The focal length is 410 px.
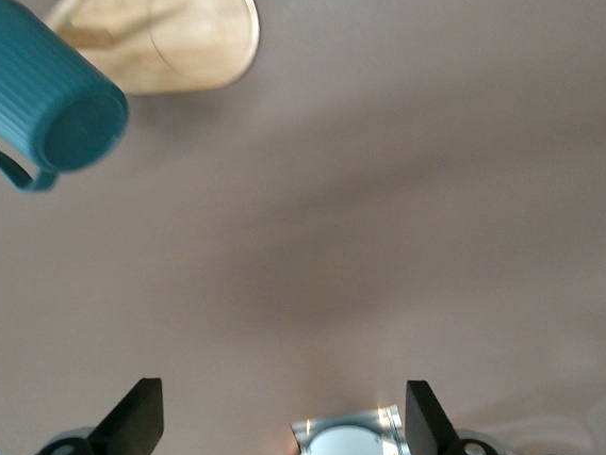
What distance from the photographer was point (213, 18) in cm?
47.0

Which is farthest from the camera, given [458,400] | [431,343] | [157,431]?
[458,400]

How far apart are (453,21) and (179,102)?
0.337 m

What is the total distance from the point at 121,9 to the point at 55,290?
42.4cm

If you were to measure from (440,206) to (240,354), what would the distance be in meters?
0.392

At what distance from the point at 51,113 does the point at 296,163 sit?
322 mm

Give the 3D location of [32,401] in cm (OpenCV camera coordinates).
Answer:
(-48.6, 31.2, 74.3)

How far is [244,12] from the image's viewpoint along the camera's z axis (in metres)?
0.465

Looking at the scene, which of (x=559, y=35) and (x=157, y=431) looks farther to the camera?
(x=559, y=35)

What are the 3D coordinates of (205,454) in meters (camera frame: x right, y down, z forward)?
(-0.185, 0.430, 0.777)

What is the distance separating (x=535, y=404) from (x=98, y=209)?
0.762m

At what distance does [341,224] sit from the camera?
57.2 cm

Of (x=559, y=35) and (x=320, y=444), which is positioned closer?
(x=559, y=35)

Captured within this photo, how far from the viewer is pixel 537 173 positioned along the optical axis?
52.7 cm

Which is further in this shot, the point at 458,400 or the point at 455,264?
the point at 458,400

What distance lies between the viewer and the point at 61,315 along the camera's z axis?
2.171 ft

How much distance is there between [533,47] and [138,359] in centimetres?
72.3

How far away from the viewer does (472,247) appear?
575 mm

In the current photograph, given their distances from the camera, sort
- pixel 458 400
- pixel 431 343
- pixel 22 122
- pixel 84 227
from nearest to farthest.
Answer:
pixel 22 122 → pixel 84 227 → pixel 431 343 → pixel 458 400

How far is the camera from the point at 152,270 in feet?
2.028

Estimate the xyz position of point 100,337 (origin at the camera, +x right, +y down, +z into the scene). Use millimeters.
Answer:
(-330, 179, 675)

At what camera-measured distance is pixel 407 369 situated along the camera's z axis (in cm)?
66.8

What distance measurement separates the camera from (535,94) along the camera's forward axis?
48.9 centimetres
